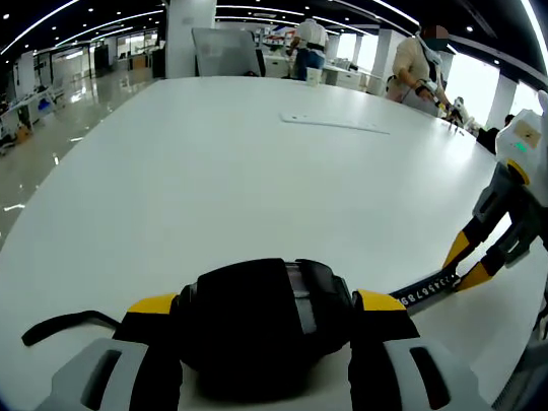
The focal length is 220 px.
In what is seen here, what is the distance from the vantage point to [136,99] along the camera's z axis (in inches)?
21.18

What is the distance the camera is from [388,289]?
0.17 metres

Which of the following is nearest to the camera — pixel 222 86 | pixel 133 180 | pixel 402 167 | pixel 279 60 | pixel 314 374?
pixel 314 374

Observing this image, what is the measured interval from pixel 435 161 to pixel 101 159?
72.2cm

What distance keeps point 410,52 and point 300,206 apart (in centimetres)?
153.5

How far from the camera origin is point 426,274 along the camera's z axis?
185 mm

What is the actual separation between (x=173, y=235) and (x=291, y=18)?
22.521ft

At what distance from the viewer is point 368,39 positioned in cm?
432.8

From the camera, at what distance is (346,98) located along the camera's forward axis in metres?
0.79

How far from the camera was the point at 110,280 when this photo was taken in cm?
13.8

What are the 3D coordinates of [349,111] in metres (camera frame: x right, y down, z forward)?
(0.245, -0.304, 0.622)

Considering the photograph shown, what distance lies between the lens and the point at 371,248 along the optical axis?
0.21 metres

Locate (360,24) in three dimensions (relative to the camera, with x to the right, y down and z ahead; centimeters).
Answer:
(248.2, -510.3, 415.3)

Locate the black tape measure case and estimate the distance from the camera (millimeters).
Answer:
(263, 319), 68 millimeters

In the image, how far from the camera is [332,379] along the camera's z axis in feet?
0.37

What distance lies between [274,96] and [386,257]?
1.960 feet

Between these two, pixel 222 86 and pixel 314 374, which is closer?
pixel 314 374

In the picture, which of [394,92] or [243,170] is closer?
[243,170]
